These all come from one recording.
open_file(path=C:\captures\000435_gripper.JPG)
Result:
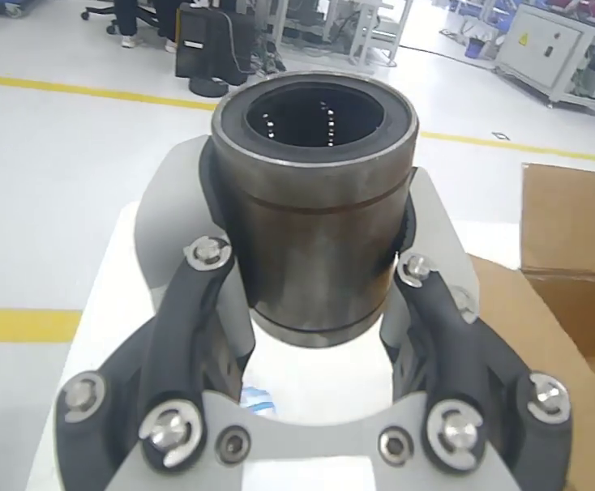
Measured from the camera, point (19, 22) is 8.6 feet away.
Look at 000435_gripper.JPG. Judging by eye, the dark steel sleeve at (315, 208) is 0.3 feet from the camera.
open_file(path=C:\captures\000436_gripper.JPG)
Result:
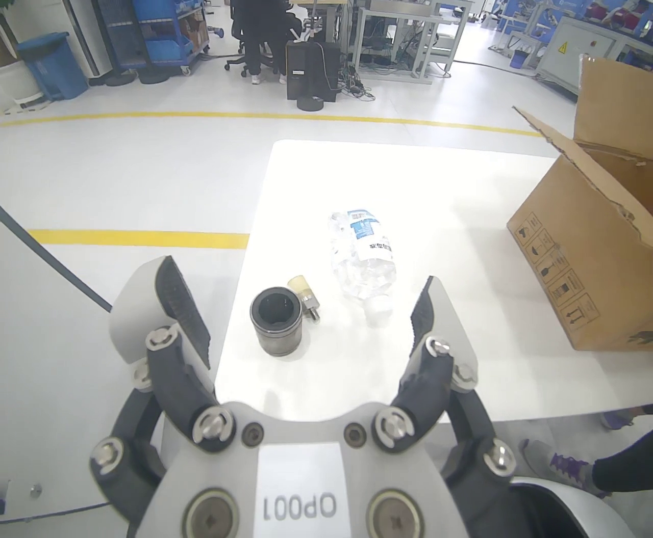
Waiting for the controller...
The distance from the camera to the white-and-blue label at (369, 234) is 1.1 feet.
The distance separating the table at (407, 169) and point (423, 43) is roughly 12.2 feet.
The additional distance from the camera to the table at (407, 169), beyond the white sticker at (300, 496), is 1.6 feet.
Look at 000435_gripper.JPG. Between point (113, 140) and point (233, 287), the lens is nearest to point (233, 287).
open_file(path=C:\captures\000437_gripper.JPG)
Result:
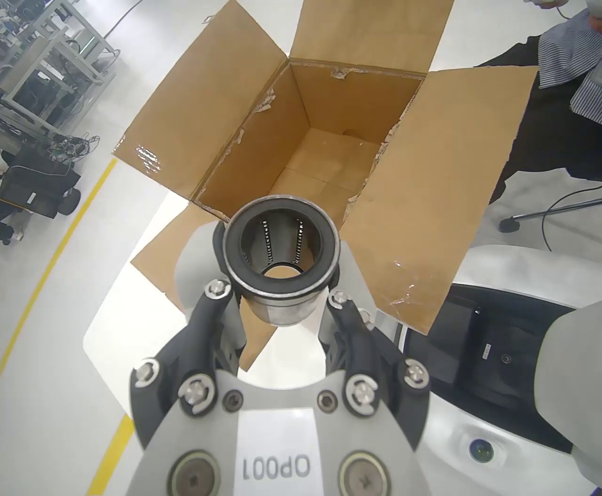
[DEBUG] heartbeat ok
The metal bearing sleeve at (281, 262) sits 0.5 feet from the camera.
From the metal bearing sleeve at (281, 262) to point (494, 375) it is 2.5 feet.
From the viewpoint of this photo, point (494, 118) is 0.7 feet away.
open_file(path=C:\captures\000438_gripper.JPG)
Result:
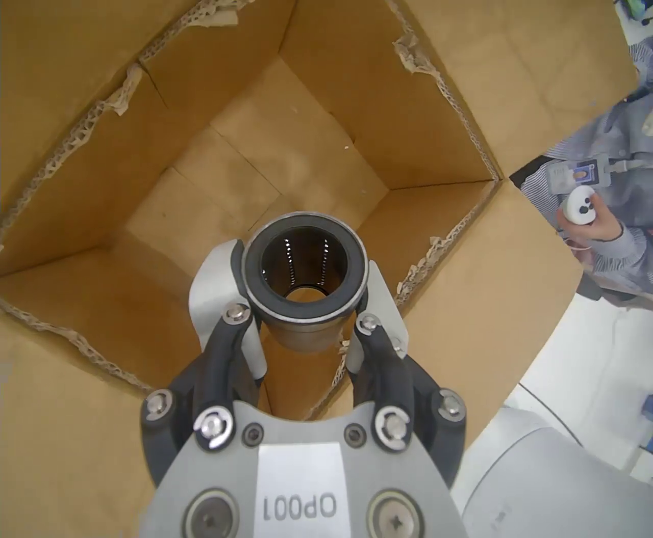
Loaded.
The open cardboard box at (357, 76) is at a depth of 0.7 feet.
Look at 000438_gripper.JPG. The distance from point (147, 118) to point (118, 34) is 0.2 feet.
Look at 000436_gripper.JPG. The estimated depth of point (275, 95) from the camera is 8.0 feet.
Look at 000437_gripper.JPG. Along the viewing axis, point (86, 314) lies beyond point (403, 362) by 4.5 feet.
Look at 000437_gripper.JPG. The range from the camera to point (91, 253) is 5.4 feet.
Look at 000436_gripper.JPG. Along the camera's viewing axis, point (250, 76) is 9.1 feet out.
